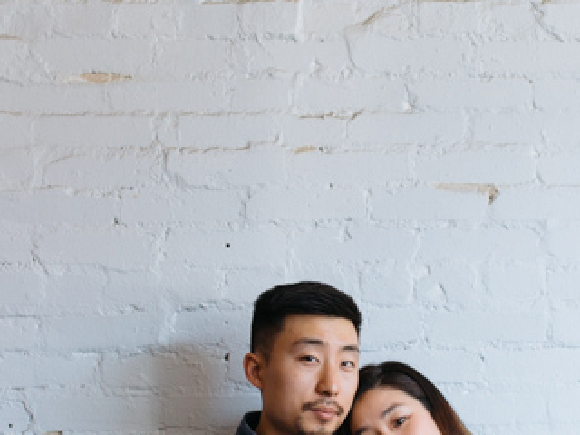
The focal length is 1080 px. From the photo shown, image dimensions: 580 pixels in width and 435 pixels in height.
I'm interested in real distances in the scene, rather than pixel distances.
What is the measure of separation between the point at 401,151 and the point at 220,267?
381 mm

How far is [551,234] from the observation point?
1.90 meters

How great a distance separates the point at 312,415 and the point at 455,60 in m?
0.71

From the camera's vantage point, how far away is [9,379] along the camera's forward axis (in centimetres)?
190

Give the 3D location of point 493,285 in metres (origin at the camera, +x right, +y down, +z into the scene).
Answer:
(0.36, 0.12, 1.89)

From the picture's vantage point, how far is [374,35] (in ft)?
6.44

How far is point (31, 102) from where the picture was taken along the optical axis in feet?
6.44

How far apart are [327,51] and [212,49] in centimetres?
20

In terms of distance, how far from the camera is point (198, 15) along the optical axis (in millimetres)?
1977

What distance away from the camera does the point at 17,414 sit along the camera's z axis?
1.89m

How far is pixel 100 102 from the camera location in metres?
1.96

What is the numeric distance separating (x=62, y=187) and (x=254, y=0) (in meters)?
0.48

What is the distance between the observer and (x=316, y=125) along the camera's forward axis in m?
1.94

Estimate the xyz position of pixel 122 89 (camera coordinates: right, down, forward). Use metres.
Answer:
(-0.30, -0.23, 1.96)

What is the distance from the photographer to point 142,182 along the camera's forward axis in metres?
1.93

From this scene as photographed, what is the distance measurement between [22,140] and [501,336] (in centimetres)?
91

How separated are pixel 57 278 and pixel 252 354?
1.30 ft

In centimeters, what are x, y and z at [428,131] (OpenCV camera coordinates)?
(25, -15, 193)
